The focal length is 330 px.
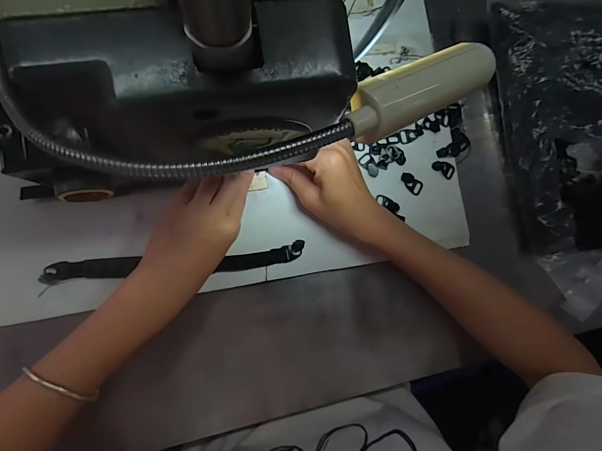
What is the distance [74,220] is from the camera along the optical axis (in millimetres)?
319

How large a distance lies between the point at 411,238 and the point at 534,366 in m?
0.153

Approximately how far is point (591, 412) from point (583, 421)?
0.012 metres

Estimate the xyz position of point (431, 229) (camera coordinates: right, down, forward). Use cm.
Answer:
(13.6, 0.4, 34.4)

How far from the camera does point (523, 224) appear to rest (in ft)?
1.185

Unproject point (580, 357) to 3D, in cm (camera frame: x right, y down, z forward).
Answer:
(25.0, 11.8, 29.2)

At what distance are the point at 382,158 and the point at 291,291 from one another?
0.169 metres

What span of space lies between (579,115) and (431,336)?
0.290 m

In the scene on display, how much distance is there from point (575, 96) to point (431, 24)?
0.168m

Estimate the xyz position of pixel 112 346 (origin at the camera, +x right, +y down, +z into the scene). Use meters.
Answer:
(-0.140, 0.090, 0.256)

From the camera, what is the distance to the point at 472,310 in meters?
0.304

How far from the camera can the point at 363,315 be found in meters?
0.341

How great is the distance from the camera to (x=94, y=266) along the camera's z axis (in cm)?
31.0

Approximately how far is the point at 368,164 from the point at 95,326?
278 mm

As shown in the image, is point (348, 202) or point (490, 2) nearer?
point (348, 202)

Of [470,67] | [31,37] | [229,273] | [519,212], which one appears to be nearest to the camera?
[31,37]

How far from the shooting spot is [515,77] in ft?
1.129

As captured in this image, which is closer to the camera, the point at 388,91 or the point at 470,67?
the point at 388,91

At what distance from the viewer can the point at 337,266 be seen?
0.333 m

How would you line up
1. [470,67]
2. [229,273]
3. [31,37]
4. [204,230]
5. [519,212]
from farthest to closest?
[519,212] → [229,273] → [204,230] → [470,67] → [31,37]

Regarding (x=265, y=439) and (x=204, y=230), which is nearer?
(x=204, y=230)

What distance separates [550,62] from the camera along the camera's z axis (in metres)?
0.336

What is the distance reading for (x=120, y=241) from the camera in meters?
0.317
